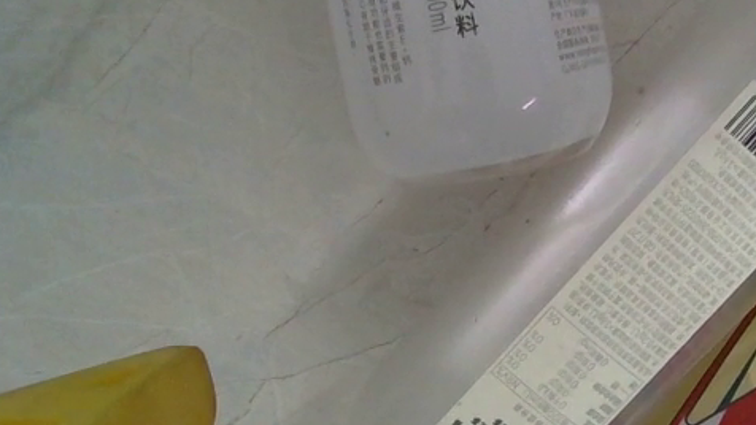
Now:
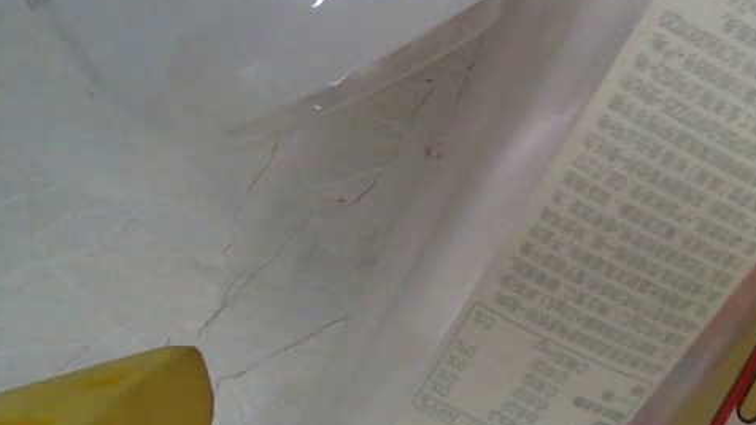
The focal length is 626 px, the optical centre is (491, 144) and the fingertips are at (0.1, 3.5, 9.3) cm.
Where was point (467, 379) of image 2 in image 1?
[532, 358]
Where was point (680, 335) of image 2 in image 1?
[665, 350]
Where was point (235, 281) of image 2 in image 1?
[312, 297]
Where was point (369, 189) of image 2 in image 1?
[437, 245]
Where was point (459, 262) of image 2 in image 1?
[549, 278]
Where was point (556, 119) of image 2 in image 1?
[625, 204]
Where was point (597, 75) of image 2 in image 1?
[651, 185]
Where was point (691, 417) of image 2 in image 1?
[654, 421]
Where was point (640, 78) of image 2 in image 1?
[673, 191]
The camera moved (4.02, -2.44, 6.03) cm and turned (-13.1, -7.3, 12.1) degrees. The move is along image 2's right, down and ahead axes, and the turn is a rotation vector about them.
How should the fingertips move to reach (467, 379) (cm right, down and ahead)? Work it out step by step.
In image 1: (532, 358)
Lens distortion: small
With the camera's turn undone = (532, 358) rotated by (13.1, 7.3, -12.1) degrees = (637, 190)
Parallax in y = 190 − 379 = -189 px
Pixels from centre = 190 − 144 = 46 px
Depth = (focal length × move down − pixels from centre × move ahead) / parallax = (626 × (-2.44) − 46 × 6.03) / (-189) = (-1527.44 − 277.38) / (-189) = -1804.82 / (-189) = 9.5 cm
Right of the camera = (x − centre x) × depth / focal length = (467 − 491) × 9.5 / 626 = -0.4 cm
Down from the camera = (y − centre y) × depth / focal length = (379 − 144) × 9.5 / 626 = 3.6 cm
Offset = (right, down, depth) − fingertips = (-0.4, 3.6, 9.5) − (0.1, 3.5, 9.3) = (-0.5, 0.1, 0.2) cm
Between the fingers? yes
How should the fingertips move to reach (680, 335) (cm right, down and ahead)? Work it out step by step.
In image 1: (665, 350)
Lens distortion: small
With the camera's turn undone = (665, 350) rotated by (13.1, 7.3, -12.1) degrees = (770, 158)
Parallax in y = 158 − 335 = -177 px
Pixels from centre = 158 − 144 = 14 px
Depth = (focal length × move down − pixels from centre × move ahead) / parallax = (626 × (-2.44) − 14 × 6.03) / (-177) = (-1527.44 − 84.42) / (-177) = -1611.86 / (-177) = 9.1 cm
Right of the camera = (x − centre x) × depth / focal length = (680 − 491) × 9.1 / 626 = 2.7 cm
Down from the camera = (y − centre y) × depth / focal length = (335 − 144) × 9.1 / 626 = 2.8 cm
Offset = (right, down, depth) − fingertips = (2.7, 2.8, 9.1) − (0.1, 3.5, 9.3) = (2.6, -0.7, -0.2) cm
Between the fingers? maybe
